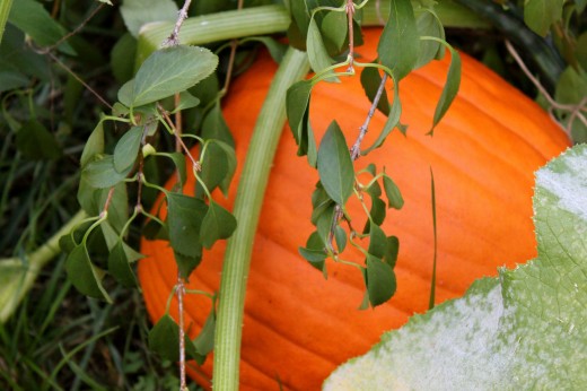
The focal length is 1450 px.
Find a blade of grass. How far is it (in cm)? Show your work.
Location: (436, 242)
Edges: (431, 167), (431, 309)
Apparent span = 309 - 167 = 142 px
Real span ≈ 10.8 cm
Depth = focal length * real span / apparent span = 1450 * 10.8 / 142 = 110.3 cm
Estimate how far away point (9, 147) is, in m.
1.466
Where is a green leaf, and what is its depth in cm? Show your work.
Location: (448, 87)
Edges: (432, 133), (457, 52)
Apparent span = sqrt((457 - 432)^2 + (133 - 52)^2) = 85 px
Real span ≈ 6.1 cm
Depth = focal length * real span / apparent span = 1450 * 6.1 / 85 = 104.1 cm
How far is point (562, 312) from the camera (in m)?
0.947
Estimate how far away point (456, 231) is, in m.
1.139
